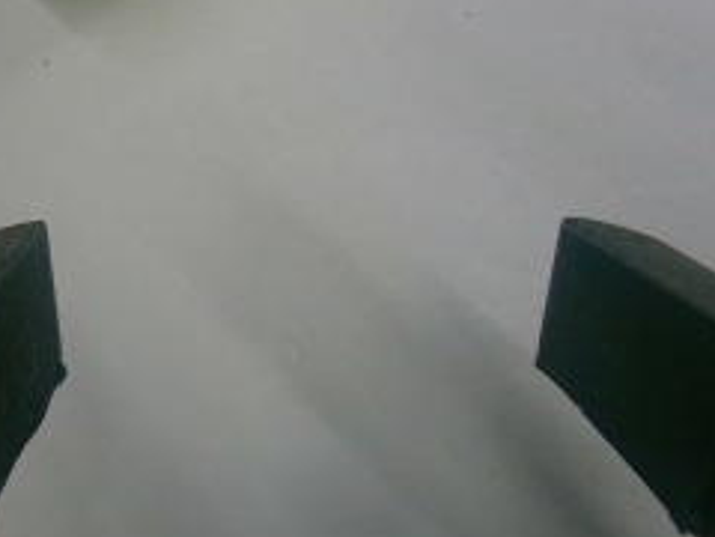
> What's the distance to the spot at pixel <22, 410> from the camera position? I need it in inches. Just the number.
3.3
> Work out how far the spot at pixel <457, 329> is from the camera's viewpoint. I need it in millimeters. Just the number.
134
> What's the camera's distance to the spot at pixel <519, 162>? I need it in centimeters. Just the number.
14.4
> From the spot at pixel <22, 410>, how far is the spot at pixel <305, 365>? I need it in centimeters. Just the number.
6.1
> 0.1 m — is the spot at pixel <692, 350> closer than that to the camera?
yep
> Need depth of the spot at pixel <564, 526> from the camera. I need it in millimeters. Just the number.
120
